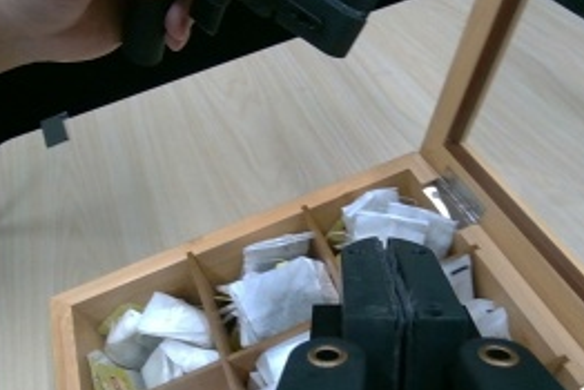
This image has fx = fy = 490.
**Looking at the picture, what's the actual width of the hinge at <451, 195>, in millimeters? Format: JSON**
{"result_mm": 20}

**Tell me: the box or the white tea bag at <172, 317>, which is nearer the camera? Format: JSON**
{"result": "box"}

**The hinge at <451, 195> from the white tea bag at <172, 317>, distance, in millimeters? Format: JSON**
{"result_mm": 168}

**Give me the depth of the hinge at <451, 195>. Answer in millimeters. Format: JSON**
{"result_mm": 278}

